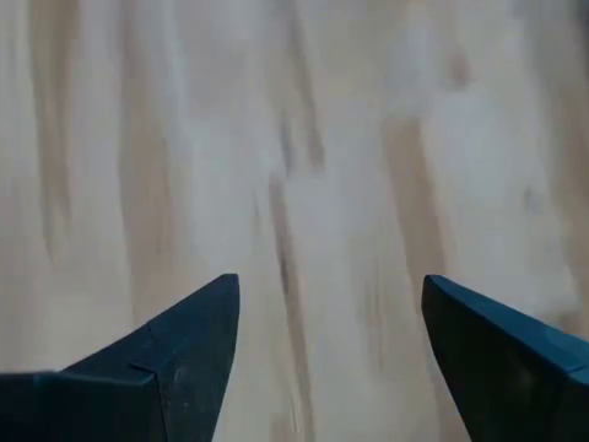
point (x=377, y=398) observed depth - 25.2 centimeters
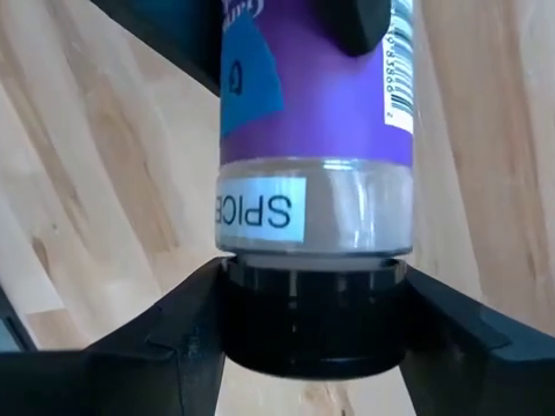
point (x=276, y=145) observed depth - 7.1 centimeters
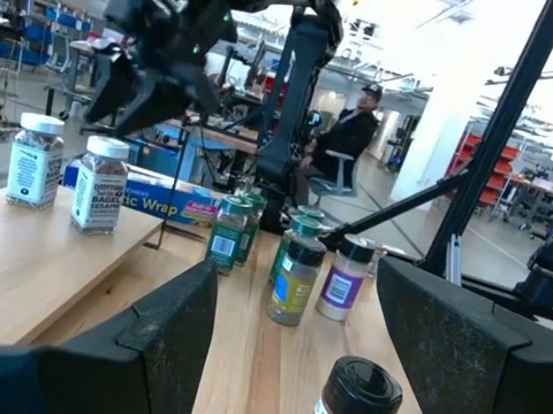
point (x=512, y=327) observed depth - 6.6 centimeters
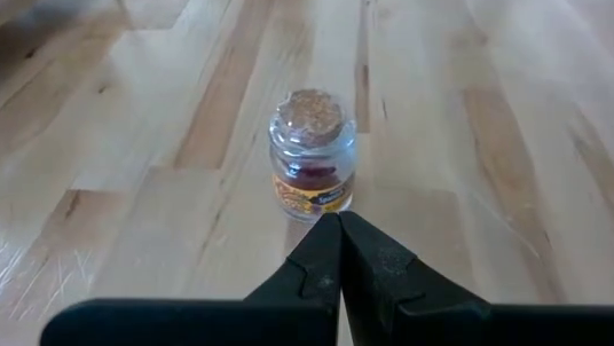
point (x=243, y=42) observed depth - 30.6 centimeters
